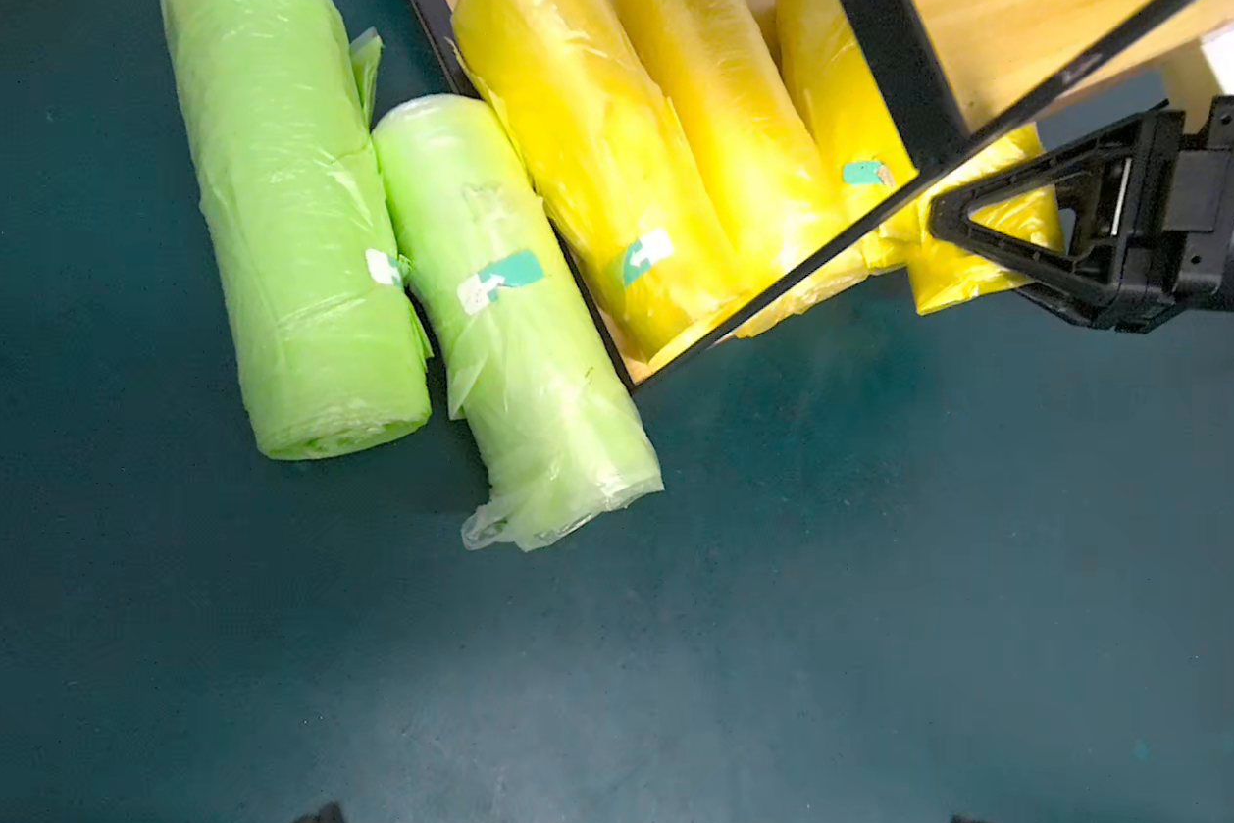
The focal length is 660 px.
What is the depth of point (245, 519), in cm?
21.5
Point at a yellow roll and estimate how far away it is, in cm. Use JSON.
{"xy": [550, 58], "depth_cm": 21.7}
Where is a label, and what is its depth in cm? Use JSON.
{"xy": [517, 271], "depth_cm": 21.2}
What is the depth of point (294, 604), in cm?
21.7
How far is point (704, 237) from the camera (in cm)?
22.6
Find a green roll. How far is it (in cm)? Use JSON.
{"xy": [328, 332], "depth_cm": 18.7}
